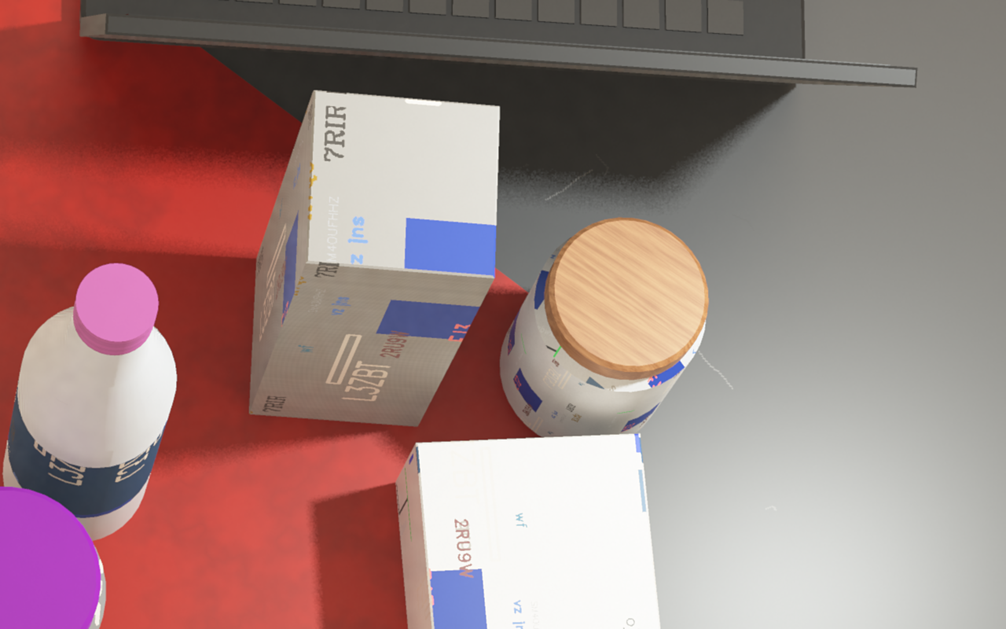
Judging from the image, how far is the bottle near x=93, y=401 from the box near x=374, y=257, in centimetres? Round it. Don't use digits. Twelve centimetres.
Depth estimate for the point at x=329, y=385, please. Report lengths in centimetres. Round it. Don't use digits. One hundred sixty-eight centimetres.
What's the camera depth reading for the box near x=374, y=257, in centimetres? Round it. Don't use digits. One hundred fifty-four centimetres.
